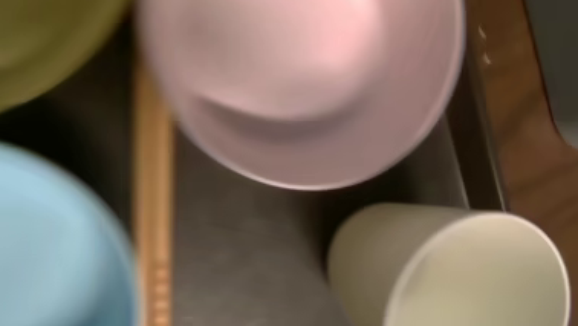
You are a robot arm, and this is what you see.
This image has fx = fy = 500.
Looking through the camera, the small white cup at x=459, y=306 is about 0.203 m away.
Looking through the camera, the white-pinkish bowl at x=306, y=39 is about 0.227 m away.
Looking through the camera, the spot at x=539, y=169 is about 0.269 m away.
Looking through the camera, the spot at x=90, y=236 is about 0.206 m away.
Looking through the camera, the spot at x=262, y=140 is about 0.221 m away.
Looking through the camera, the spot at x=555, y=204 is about 0.274 m away.
